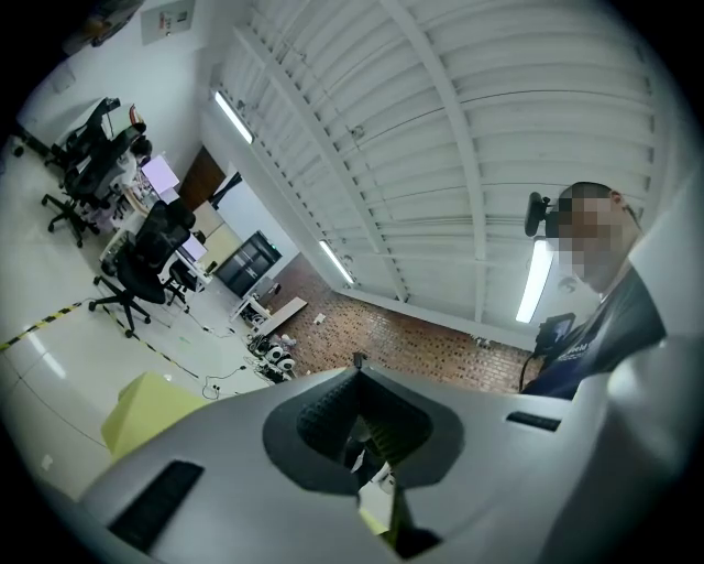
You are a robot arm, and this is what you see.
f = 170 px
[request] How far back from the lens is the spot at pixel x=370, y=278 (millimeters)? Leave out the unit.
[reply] 4009
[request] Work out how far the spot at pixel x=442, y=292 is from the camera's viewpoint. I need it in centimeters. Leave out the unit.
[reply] 277.4
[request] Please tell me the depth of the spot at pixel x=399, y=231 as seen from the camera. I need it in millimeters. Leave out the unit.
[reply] 2348
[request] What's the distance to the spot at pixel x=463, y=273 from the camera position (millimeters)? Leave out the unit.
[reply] 2177
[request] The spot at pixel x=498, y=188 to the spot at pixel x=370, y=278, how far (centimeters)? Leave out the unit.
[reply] 312.7
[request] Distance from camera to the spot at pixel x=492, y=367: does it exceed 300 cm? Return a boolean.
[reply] False
